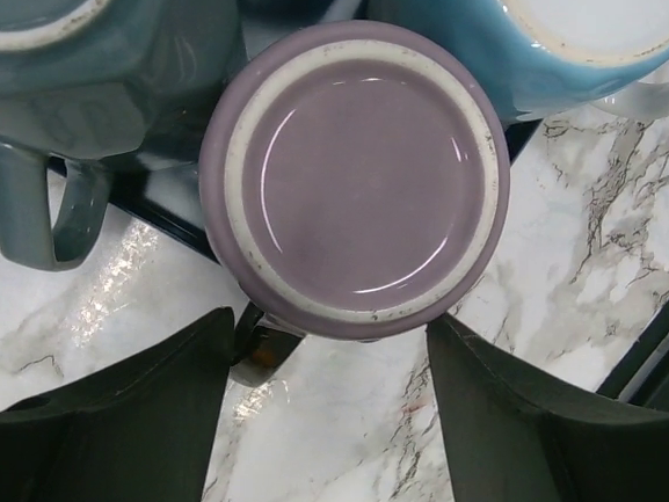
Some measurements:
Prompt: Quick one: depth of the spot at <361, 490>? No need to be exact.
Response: 0.24 m

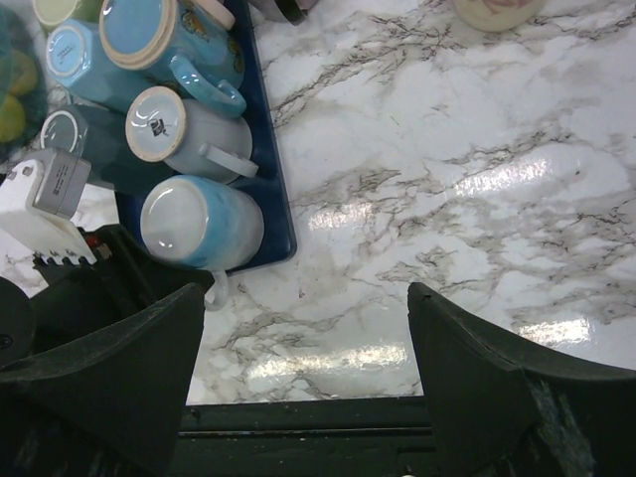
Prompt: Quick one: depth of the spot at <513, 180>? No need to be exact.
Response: 0.33 m

